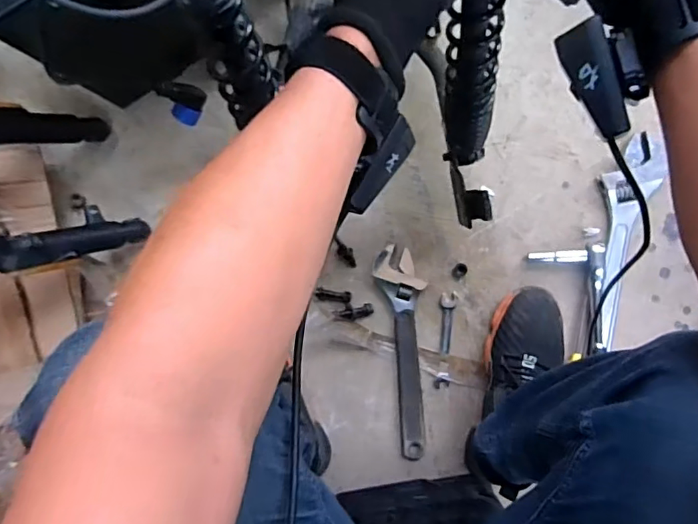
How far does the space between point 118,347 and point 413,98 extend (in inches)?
23.40

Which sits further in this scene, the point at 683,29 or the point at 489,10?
the point at 489,10

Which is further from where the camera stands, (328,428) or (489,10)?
(328,428)

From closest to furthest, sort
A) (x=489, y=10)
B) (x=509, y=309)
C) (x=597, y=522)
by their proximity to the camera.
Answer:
(x=597, y=522)
(x=489, y=10)
(x=509, y=309)

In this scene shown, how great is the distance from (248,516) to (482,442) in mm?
364

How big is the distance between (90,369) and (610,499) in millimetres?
278

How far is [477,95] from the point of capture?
486mm

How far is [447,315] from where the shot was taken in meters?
0.705

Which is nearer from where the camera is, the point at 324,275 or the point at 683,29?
the point at 683,29

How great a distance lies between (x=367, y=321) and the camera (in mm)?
709

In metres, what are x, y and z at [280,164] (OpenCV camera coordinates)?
(-0.029, -0.044, 0.250)

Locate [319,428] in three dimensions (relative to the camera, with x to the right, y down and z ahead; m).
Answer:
(-0.034, 0.223, 0.683)

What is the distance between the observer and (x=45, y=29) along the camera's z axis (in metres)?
0.550

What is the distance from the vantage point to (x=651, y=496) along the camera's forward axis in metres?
0.256

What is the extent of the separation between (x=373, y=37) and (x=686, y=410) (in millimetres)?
265

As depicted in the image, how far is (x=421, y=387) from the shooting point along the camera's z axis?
0.700m

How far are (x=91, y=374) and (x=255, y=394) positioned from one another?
2.49 inches

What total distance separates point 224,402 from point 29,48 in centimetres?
48.9

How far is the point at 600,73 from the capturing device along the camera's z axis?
0.296 metres

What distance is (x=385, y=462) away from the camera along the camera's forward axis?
0.705 m

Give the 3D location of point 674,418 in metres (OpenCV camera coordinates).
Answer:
(0.180, 0.086, 0.255)

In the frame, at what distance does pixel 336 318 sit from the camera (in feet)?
2.195

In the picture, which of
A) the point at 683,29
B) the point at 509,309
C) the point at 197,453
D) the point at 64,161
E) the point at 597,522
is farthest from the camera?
the point at 64,161
